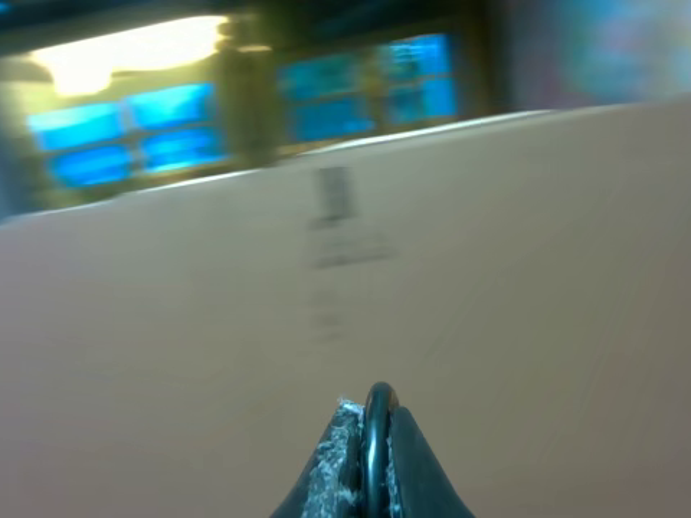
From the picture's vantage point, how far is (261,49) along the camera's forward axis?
3438 mm

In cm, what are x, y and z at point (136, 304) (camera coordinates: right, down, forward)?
(-27.6, 6.0, 64.3)

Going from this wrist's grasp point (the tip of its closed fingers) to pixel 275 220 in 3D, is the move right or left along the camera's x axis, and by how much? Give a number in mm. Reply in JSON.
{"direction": "left", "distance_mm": 95}

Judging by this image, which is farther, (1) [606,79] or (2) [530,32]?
(2) [530,32]

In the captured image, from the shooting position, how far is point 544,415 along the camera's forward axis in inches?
24.90

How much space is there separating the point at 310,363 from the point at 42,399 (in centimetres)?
37.7

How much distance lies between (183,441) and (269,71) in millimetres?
3307

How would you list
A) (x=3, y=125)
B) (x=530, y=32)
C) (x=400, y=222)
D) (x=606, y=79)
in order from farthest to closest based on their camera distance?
1. (x=3, y=125)
2. (x=530, y=32)
3. (x=606, y=79)
4. (x=400, y=222)

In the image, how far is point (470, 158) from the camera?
0.571 meters

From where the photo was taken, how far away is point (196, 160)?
11.171 feet

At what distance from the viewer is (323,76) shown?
351.3 cm

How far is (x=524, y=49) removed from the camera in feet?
9.492

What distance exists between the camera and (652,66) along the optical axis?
69.11 inches

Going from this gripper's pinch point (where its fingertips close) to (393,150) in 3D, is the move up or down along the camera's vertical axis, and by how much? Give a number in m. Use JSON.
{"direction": "up", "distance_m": 0.169}

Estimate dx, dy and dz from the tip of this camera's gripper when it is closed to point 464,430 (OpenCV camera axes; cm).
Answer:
(16.0, 20.8, 55.1)

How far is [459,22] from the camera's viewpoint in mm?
3415

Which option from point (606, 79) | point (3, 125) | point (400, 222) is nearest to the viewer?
point (400, 222)

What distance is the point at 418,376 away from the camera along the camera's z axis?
635 millimetres

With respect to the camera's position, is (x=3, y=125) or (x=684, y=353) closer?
(x=684, y=353)

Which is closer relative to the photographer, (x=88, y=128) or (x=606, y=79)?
(x=606, y=79)

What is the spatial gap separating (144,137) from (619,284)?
3.416m

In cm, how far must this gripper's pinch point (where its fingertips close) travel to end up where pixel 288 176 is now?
52.4

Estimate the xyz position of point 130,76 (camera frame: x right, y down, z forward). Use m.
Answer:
(-1.463, -1.247, 3.305)

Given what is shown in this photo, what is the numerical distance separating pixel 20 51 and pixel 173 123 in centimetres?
106.7

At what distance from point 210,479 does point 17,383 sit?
295 millimetres

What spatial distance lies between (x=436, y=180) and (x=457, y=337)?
211 millimetres

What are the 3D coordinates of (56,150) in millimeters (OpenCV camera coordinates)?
(-2004, -760, 3414)
